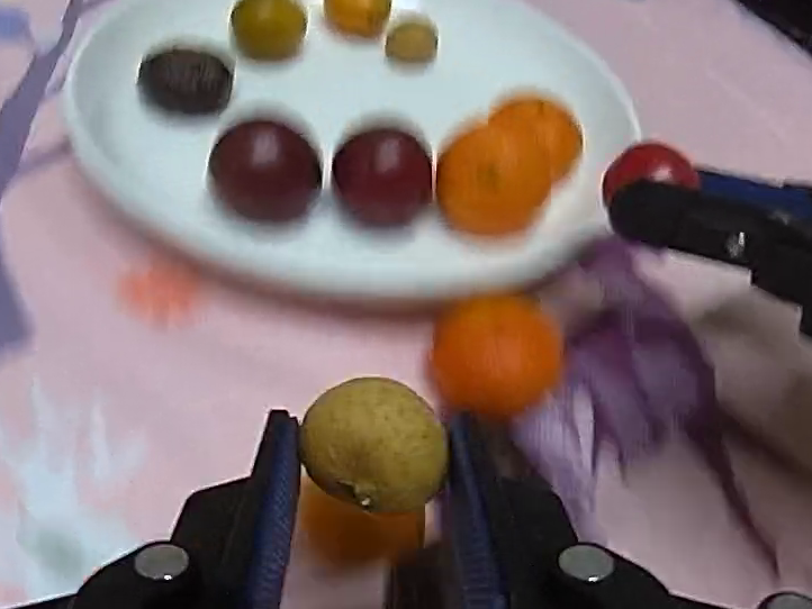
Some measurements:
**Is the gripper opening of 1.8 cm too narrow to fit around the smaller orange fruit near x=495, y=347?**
yes

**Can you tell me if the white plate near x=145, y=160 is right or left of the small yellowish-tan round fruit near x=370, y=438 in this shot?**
left

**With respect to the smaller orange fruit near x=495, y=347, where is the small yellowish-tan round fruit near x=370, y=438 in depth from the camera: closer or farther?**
closer

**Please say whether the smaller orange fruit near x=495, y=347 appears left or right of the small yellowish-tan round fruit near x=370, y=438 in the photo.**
right

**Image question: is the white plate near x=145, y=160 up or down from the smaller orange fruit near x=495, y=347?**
up

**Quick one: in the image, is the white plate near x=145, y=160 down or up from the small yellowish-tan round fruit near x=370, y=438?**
up

